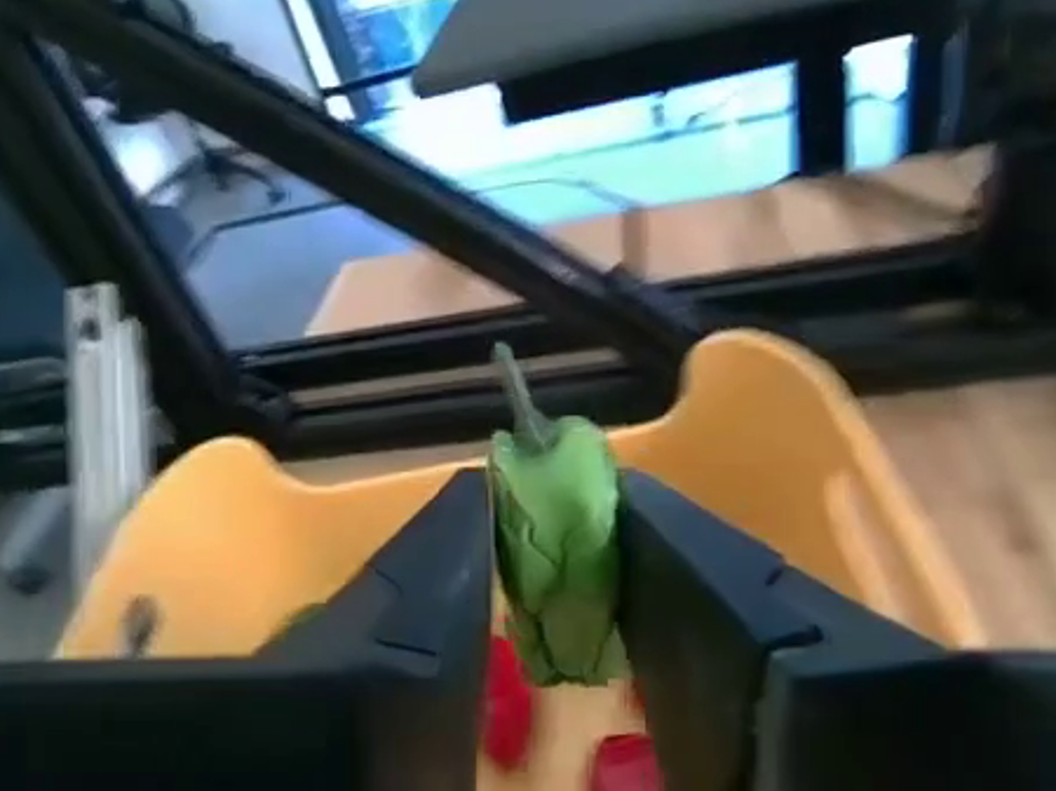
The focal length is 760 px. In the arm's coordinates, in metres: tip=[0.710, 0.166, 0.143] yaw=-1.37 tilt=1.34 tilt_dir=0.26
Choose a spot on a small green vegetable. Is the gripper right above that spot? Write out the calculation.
Small green vegetable: at (557, 531)
Spot straight below the gripper: (567, 502)
Error right in the picture ≈ 0.000 m
Error up in the picture ≈ -0.012 m
Picture right, in the arm's axes = (cos(yaw), sin(yaw)) = (cos(-1.37), sin(-1.37)) = (0.199, -0.980)
Picture up, in the arm's axes = (-sin(yaw), cos(yaw)) = (0.980, 0.199)
Move = error right · picture right + error up · picture up = 0.000 · (0.199, -0.980) + (-0.012) · (0.980, 0.199) = (-0.012, -0.002) m
Goal = tip + move = (0.710, 0.166) + (-0.012, -0.002) = (0.698, 0.164) m
Distance to move = √((-0.012)² + (-0.002)²) = 0.012 m
Lined up (within 0.02 m)? 0.012 < 0.02, so yes
